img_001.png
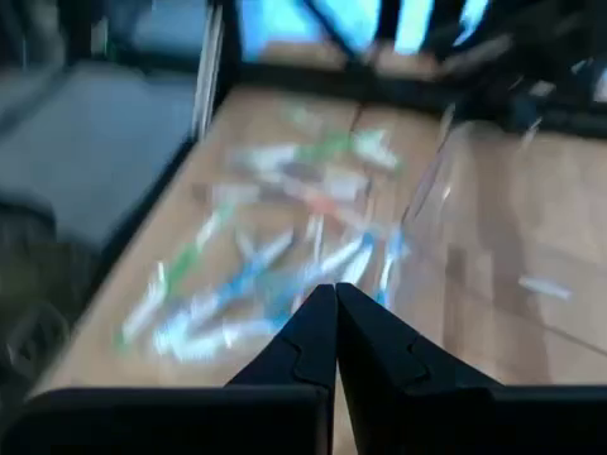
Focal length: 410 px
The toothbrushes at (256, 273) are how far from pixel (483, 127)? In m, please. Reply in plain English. Pixel (483, 127) and the toothbrushes at (256, 273) are 0.364 metres apart.
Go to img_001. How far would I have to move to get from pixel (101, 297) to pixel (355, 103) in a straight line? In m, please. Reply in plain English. In the real scene, pixel (101, 297) and pixel (355, 103) are separated by 0.401 metres, point to point.
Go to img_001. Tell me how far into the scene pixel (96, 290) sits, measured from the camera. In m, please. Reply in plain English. Measured from the camera, pixel (96, 290) is 0.381 metres away.
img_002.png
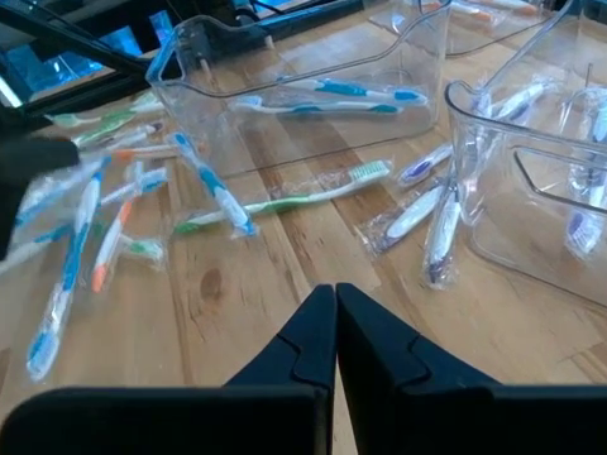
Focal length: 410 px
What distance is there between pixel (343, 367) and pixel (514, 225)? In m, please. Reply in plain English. Straight-line distance, pixel (343, 367) to pixel (514, 225): 0.221 metres.
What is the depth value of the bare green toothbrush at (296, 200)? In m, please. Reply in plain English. From the lens, the bare green toothbrush at (296, 200) is about 0.330 metres away.
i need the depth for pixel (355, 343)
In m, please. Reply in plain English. The picture puts pixel (355, 343) at a depth of 0.078 metres.
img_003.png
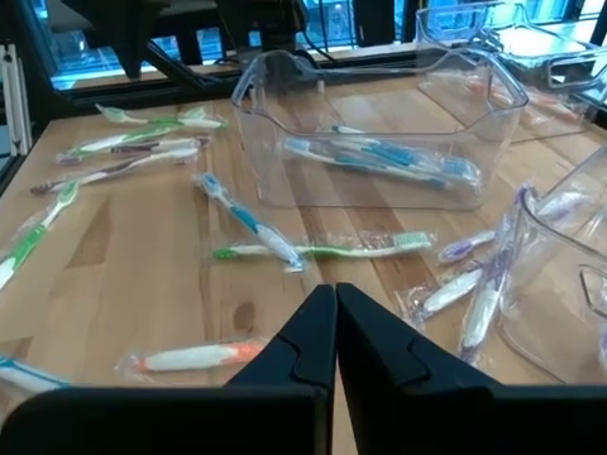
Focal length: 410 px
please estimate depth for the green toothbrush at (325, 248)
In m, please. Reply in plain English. The green toothbrush at (325, 248) has a depth from the camera of 0.347 metres.
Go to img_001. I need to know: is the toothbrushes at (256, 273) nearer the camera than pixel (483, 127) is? yes
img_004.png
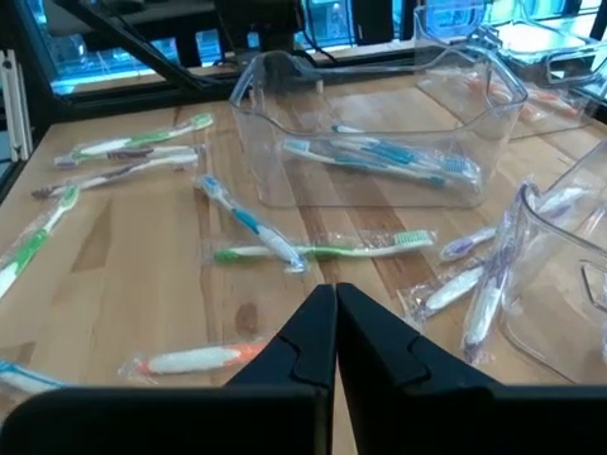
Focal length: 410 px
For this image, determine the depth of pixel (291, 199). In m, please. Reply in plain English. Measured from the camera, pixel (291, 199) is 0.416 metres away.
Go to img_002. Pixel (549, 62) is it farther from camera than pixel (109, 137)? no
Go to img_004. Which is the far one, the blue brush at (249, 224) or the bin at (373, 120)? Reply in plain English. Between the bin at (373, 120) and the blue brush at (249, 224), the one that lies farther from the camera is the bin.
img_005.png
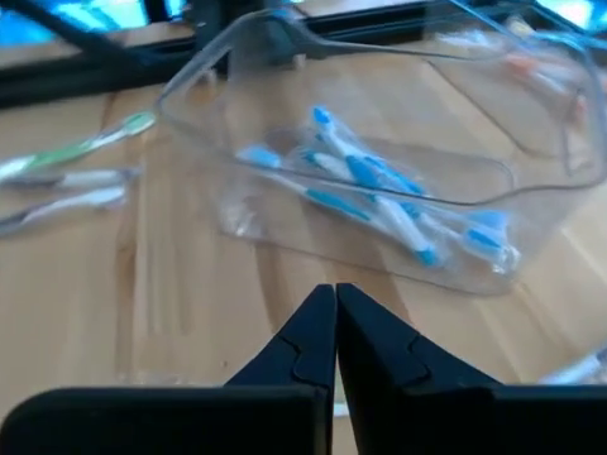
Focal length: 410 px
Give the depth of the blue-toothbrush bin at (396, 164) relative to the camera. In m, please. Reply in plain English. The distance between the lens and the blue-toothbrush bin at (396, 164) is 0.357 metres.
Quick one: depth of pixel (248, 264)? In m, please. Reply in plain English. Measured from the camera, pixel (248, 264) is 0.292 metres away.
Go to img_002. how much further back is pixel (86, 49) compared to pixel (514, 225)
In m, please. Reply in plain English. The range offset of pixel (86, 49) beyond pixel (514, 225) is 0.297 metres.
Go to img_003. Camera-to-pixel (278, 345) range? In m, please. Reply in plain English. Pixel (278, 345) lies at roughly 0.069 metres from the camera.
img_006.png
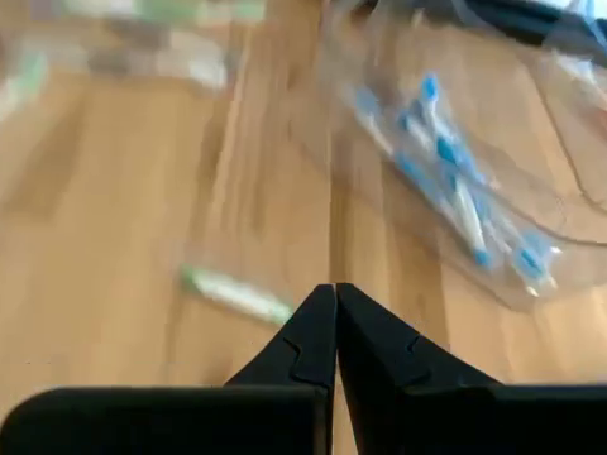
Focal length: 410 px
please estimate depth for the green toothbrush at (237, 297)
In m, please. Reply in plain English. Measured from the camera, the green toothbrush at (237, 297) is 0.247 metres away.
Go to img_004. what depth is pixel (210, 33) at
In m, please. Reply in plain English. Measured from the camera, pixel (210, 33) is 0.980 metres away.
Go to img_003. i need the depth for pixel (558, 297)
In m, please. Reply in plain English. From where the picture was taken, pixel (558, 297) is about 0.299 metres away.
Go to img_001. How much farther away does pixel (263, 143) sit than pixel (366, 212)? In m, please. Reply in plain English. With pixel (366, 212) set to zero depth, pixel (263, 143) sits at 0.077 metres.
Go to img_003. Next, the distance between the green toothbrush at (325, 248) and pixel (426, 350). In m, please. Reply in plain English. The green toothbrush at (325, 248) and pixel (426, 350) are 0.280 metres apart.
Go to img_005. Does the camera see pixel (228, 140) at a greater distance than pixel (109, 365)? yes
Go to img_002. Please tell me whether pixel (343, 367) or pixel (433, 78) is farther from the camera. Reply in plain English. Of the pair pixel (343, 367) and pixel (433, 78), the one farther out is pixel (433, 78).
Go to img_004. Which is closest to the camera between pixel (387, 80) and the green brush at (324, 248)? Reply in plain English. Of the green brush at (324, 248) and pixel (387, 80), the one nearer the lens is the green brush at (324, 248).
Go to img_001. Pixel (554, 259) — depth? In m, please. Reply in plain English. The depth at pixel (554, 259) is 0.400 metres.
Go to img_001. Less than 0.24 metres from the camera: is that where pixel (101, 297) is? no
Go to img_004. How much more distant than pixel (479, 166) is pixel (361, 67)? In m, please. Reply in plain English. The offset in depth of pixel (361, 67) relative to pixel (479, 166) is 0.292 metres.
